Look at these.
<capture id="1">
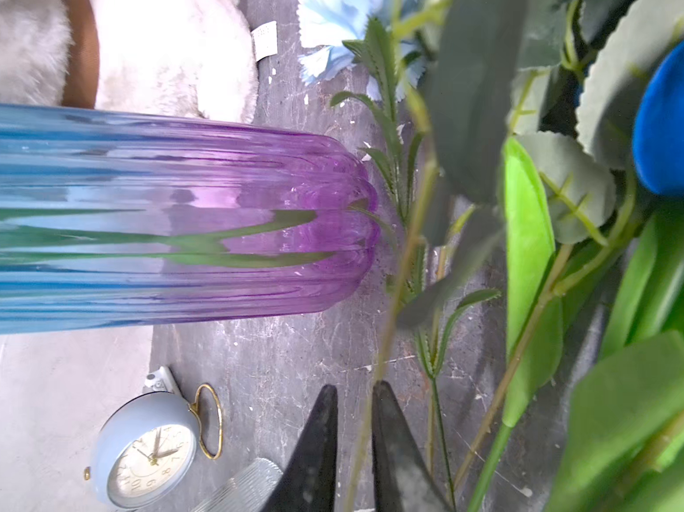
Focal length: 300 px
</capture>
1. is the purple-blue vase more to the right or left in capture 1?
Left.
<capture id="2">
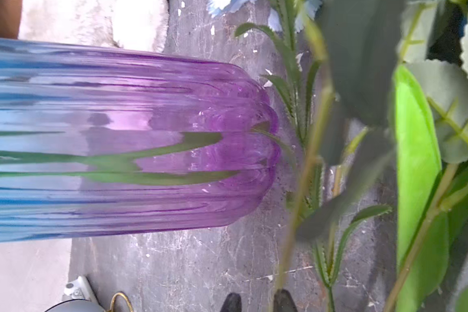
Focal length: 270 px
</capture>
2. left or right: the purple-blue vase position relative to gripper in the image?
Left.
